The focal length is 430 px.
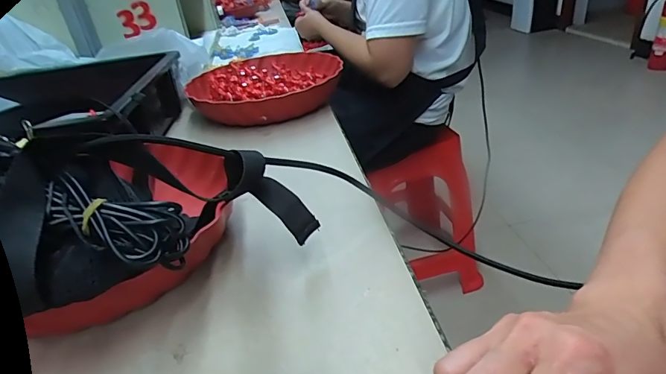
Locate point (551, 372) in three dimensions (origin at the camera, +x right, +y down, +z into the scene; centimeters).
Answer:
(8.8, 7.5, 17.3)

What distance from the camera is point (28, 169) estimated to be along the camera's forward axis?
0.244 m

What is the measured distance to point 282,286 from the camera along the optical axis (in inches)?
13.08

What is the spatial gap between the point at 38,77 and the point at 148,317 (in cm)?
58.7

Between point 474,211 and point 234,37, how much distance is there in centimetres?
83.7

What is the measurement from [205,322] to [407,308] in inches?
5.64

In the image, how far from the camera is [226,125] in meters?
0.619

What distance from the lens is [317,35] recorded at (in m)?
0.974

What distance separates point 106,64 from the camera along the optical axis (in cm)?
69.3

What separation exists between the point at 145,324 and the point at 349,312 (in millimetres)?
147

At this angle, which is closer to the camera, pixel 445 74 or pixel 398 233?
pixel 445 74

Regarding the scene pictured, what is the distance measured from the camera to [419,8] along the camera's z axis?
766 mm

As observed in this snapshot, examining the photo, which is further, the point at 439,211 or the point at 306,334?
the point at 439,211

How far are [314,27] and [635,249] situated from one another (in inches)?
32.89

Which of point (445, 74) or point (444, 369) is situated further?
point (445, 74)

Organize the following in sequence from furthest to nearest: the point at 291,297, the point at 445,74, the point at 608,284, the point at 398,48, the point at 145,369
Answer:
1. the point at 445,74
2. the point at 398,48
3. the point at 291,297
4. the point at 145,369
5. the point at 608,284

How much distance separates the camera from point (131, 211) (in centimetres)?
25.3

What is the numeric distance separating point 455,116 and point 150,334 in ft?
2.943

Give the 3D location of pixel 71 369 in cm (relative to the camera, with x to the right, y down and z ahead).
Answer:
(-17.2, 11.9, 28.0)

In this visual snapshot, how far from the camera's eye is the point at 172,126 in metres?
0.643

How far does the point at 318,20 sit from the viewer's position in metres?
0.939

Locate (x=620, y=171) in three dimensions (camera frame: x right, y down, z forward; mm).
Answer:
(1469, -78, 2185)

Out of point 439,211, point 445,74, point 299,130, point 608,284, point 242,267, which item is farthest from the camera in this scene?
point 439,211
